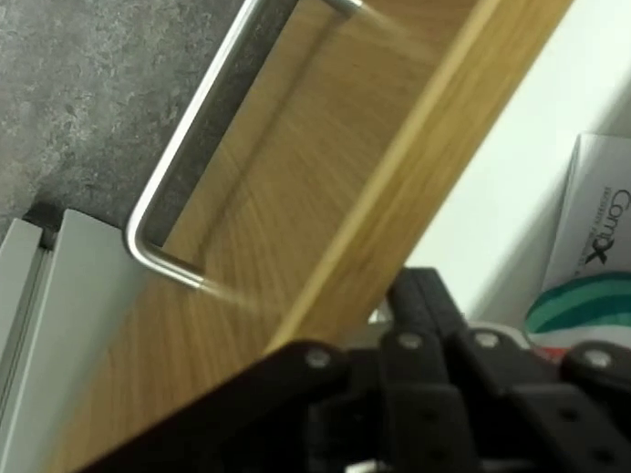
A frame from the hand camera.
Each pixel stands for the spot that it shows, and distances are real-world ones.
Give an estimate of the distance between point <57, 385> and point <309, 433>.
Around 19.4 inches.
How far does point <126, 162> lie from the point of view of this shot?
Around 37.8 inches.
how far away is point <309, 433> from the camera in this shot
Around 4.8 inches.
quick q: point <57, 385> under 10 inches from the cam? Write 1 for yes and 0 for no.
0
